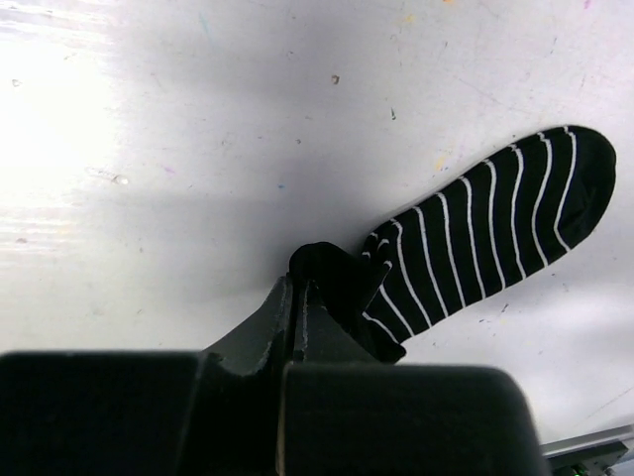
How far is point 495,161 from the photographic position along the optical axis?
161 millimetres

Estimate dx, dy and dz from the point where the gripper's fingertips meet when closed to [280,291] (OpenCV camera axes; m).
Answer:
(-0.005, -0.001, -0.023)

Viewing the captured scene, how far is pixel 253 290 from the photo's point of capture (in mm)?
161

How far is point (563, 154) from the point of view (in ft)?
0.554

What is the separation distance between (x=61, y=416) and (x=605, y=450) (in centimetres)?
56.3

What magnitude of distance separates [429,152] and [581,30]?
71 mm

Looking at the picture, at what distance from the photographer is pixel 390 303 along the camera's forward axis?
0.612 ft

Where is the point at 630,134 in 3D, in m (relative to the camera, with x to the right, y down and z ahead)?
(0.148, -0.050, 0.180)

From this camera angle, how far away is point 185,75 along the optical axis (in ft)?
0.366

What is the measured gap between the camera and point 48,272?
0.130m

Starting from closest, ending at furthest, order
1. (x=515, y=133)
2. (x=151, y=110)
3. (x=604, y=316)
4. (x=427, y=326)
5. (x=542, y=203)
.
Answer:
(x=151, y=110) → (x=515, y=133) → (x=542, y=203) → (x=427, y=326) → (x=604, y=316)

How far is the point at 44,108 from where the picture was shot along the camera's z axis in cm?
10.5

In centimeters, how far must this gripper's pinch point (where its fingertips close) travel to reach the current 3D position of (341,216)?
3.2

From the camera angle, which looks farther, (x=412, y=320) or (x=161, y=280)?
(x=412, y=320)

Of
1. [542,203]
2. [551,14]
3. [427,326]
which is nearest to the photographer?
[551,14]

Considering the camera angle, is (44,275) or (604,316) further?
(604,316)

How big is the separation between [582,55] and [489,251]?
0.088 metres

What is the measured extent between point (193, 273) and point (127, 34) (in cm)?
8.2

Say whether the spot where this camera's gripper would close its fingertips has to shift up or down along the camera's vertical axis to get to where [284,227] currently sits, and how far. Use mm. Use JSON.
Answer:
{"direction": "up", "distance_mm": 23}

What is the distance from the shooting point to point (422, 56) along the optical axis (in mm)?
130

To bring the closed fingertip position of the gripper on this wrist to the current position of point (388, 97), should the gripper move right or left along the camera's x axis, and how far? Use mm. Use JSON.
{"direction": "right", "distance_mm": 31}

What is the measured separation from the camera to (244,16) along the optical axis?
0.108 meters

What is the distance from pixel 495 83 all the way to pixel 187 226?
4.93 inches

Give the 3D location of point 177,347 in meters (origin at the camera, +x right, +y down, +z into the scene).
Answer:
(-0.059, 0.046, 0.166)

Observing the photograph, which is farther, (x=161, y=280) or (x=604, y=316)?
(x=604, y=316)

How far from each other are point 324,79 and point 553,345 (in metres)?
0.254

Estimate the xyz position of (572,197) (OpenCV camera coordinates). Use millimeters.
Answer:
(123, -21, 184)
